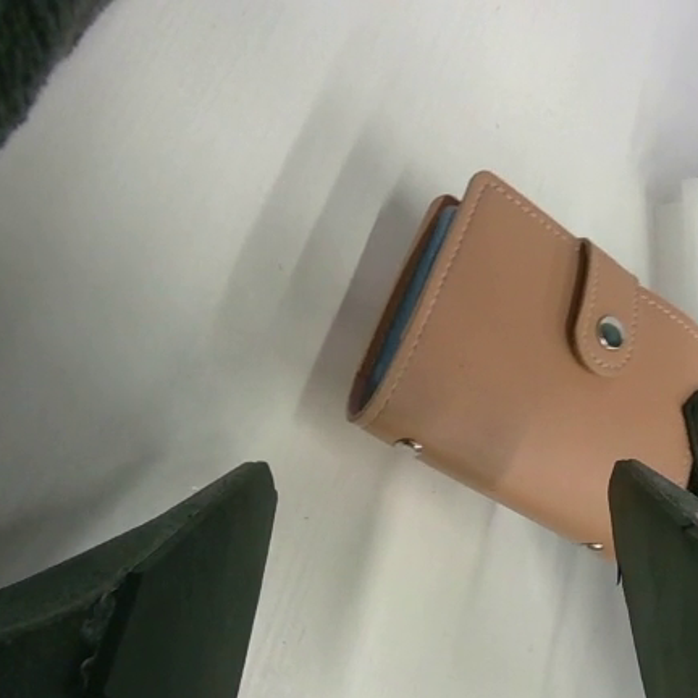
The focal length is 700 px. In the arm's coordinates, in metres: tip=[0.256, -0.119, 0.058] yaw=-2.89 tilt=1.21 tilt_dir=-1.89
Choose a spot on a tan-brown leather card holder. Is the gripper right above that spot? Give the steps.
Tan-brown leather card holder: pixel (535, 364)
Going straight down, the gripper lands at: (273, 466)
Error right in the picture ≈ 0.046 m
Error up in the picture ≈ 0.026 m
Picture right, in the arm's axes = (cos(yaw), sin(yaw)) = (cos(-2.89), sin(-2.89)) = (-0.969, -0.249)
Picture up, in the arm's axes = (-sin(yaw), cos(yaw)) = (0.249, -0.969)
Move = error right · picture right + error up · picture up = 0.046 · (-0.969, -0.249) + 0.026 · (0.249, -0.969) = (-0.038, -0.037) m
New position = tip + move = (0.256, -0.119) + (-0.038, -0.037) = (0.218, -0.156) m
Distance to move = √((-0.038)² + (-0.037)²) = 0.053 m
Lined up (within 0.02 m)? 0.053 ≥ 0.02, so no
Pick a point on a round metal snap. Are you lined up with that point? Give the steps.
Round metal snap: pixel (611, 330)
Going straight down, the gripper lands at: (273, 466)
Error right in the picture ≈ 0.069 m
Error up in the picture ≈ 0.037 m
Picture right, in the arm's axes = (cos(yaw), sin(yaw)) = (cos(-2.89), sin(-2.89)) = (-0.969, -0.249)
Picture up, in the arm's axes = (-sin(yaw), cos(yaw)) = (0.249, -0.969)
Move = error right · picture right + error up · picture up = 0.069 · (-0.969, -0.249) + 0.037 · (0.249, -0.969) = (-0.058, -0.053) m
New position = tip + move = (0.256, -0.119) + (-0.058, -0.053) = (0.198, -0.172) m
Distance to move = √((-0.058)² + (-0.053)²) = 0.079 m
Lined up (within 0.02 m)? 0.079 ≥ 0.02, so no
